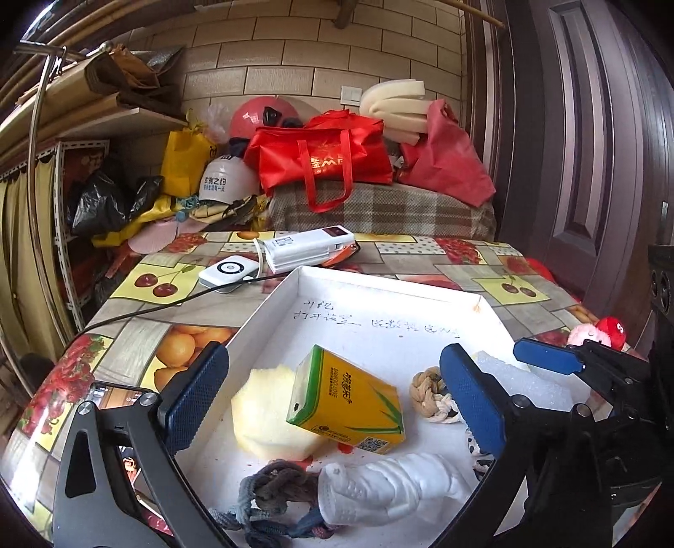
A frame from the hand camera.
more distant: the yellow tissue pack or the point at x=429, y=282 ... The point at x=429, y=282
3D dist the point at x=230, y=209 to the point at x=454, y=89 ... 111.0cm
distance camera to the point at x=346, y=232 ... 45.0cm
